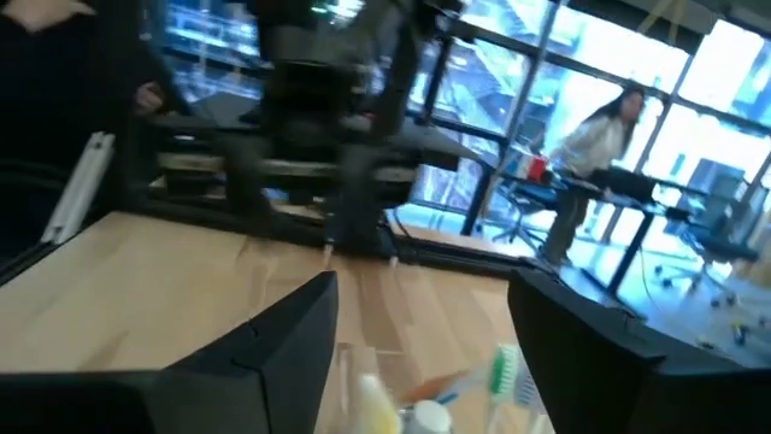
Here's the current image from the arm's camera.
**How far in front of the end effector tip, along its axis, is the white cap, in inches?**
2.8 inches

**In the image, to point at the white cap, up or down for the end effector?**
down

